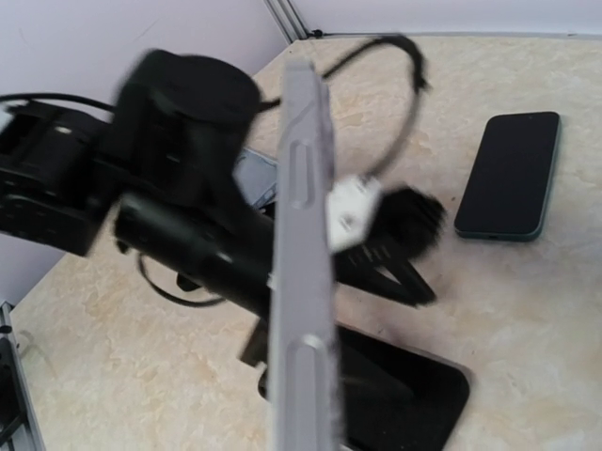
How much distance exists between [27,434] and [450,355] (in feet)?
1.49

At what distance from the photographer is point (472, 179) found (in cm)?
40.1

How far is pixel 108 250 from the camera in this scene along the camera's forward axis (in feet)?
2.16

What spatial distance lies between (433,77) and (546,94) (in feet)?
0.51

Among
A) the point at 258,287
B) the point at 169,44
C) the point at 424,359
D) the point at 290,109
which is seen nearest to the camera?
the point at 290,109

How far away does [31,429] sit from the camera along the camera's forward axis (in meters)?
0.47

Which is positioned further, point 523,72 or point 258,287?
point 523,72

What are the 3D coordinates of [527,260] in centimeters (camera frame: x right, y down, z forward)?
(16.9, 2.6, 33.0)

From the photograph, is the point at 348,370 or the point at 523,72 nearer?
the point at 348,370

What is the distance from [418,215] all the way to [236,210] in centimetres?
10.6

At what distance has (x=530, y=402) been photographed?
0.26 meters

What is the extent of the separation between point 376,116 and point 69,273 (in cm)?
49.4

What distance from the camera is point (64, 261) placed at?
71.3cm

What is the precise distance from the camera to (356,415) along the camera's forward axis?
0.31 meters

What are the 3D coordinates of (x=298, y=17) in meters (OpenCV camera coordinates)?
(0.004, -0.400, 0.877)

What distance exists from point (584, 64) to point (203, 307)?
46.7cm

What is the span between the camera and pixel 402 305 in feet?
1.18

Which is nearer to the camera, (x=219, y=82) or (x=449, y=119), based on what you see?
(x=219, y=82)

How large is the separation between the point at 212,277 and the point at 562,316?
0.23 meters

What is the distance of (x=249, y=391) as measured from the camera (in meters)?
0.37

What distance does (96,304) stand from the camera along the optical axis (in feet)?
1.89

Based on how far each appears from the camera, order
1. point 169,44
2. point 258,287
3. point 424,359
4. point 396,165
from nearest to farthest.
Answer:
point 258,287
point 424,359
point 396,165
point 169,44

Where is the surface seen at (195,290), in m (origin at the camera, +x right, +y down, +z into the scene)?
(-0.106, 0.068, 0.496)
